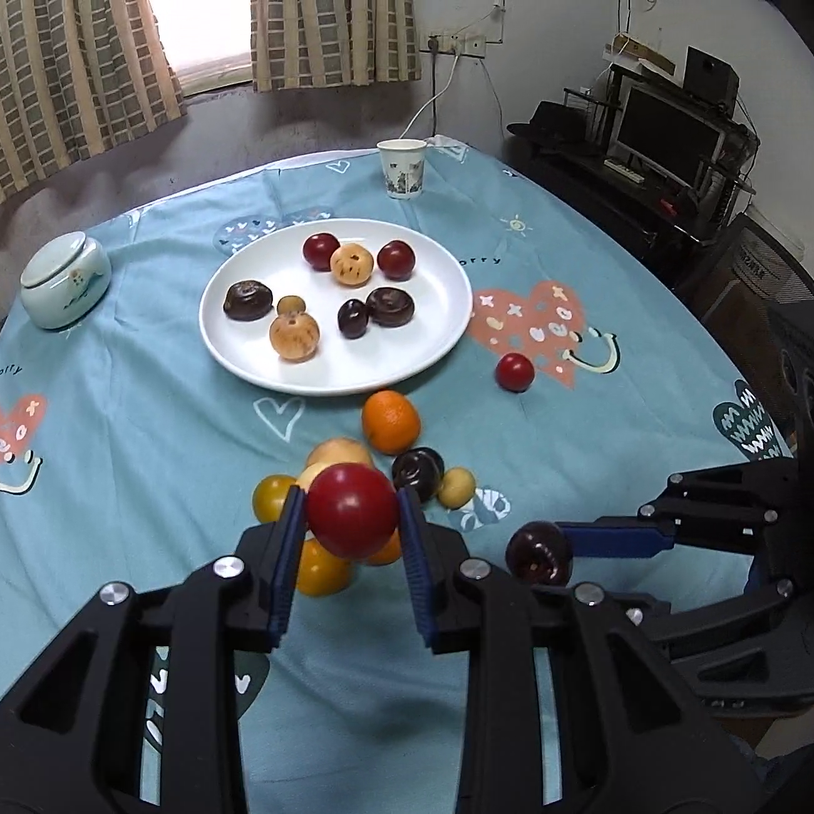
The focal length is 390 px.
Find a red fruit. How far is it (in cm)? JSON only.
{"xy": [351, 507], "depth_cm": 10.6}
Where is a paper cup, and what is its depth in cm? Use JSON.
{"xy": [400, 154], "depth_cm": 45.0}
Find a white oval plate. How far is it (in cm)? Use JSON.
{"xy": [376, 360], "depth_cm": 32.2}
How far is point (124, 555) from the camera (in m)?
0.23
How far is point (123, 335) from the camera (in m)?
0.36
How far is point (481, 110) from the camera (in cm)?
99.5
